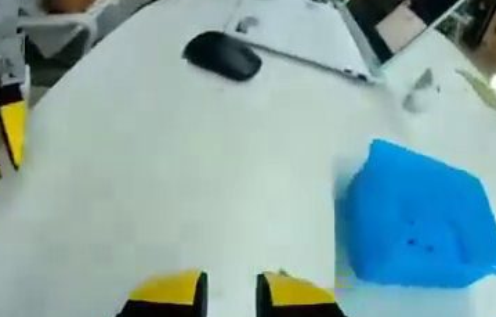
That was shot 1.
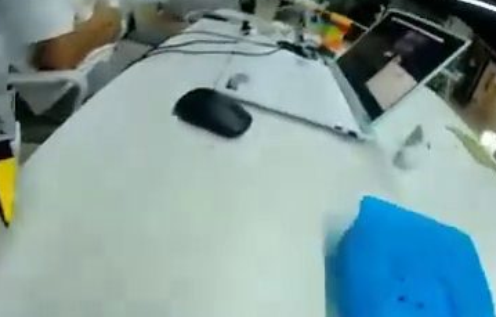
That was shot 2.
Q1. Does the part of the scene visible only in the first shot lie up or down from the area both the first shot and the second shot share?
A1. down

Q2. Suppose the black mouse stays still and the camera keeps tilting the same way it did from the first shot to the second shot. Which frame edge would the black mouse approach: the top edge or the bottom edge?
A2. the bottom edge

